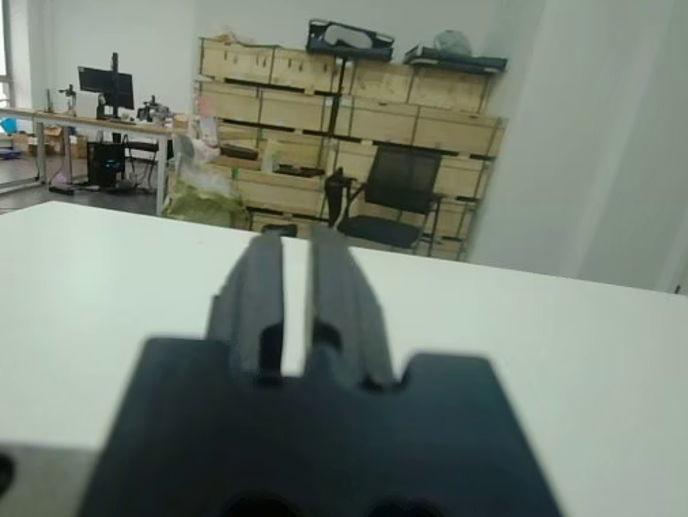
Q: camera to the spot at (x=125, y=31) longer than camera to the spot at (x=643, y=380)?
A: Yes
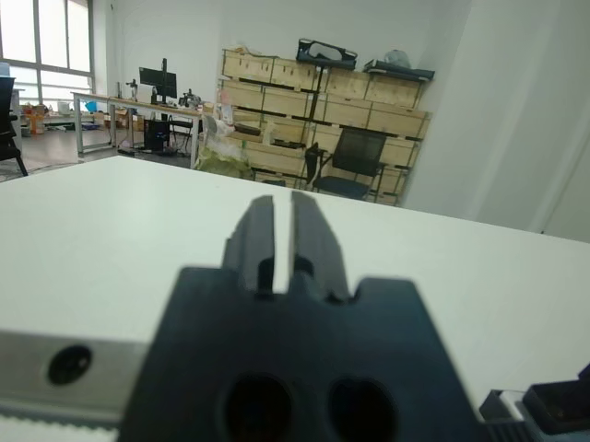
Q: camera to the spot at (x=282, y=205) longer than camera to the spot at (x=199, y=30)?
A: No
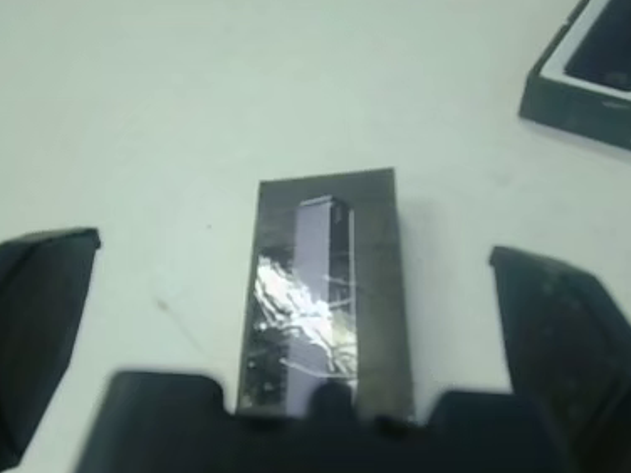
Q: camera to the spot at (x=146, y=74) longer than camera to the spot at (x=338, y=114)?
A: Yes
